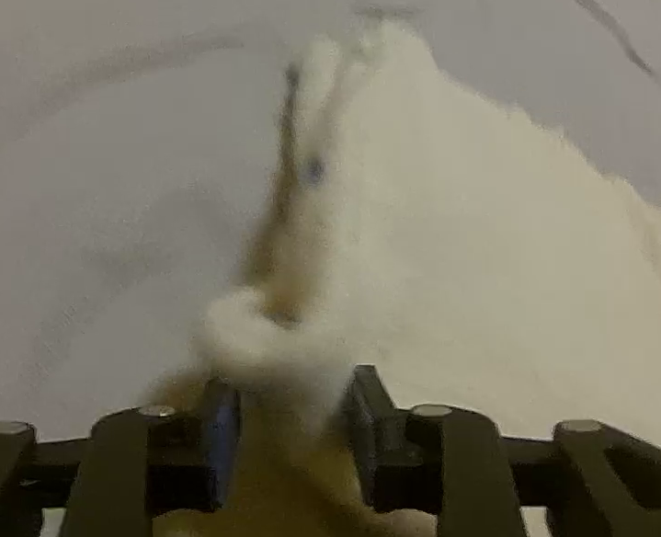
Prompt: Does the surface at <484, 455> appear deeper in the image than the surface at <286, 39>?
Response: no

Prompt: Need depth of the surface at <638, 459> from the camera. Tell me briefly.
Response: About 3.4 inches from the camera.

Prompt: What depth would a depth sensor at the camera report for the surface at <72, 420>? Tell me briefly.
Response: 7.2 inches or so.

